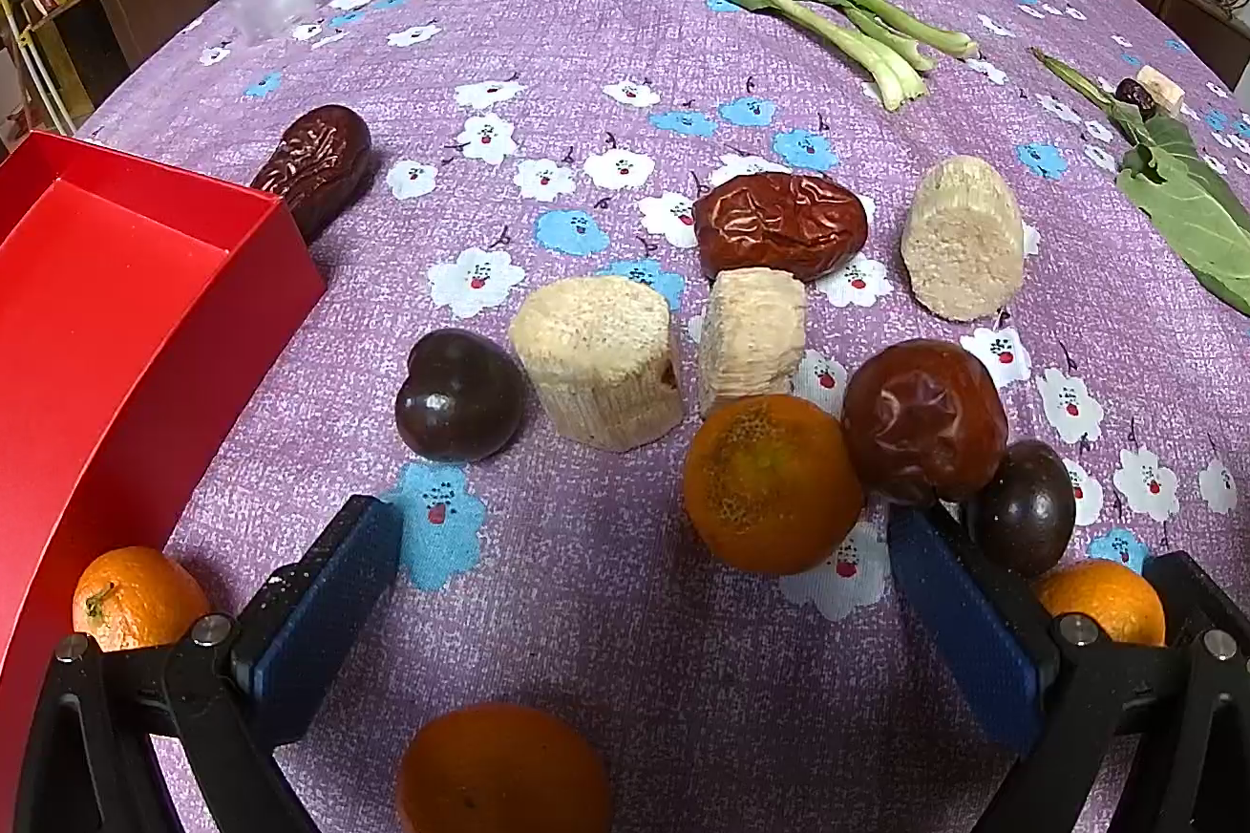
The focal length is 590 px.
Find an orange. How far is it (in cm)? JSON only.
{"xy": [772, 486], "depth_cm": 9.1}
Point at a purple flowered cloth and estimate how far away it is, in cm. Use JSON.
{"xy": [549, 119], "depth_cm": 19.1}
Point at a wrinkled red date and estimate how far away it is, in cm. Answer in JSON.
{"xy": [798, 223], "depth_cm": 13.4}
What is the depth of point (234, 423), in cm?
12.3
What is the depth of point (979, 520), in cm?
9.5
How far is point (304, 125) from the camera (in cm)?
15.5
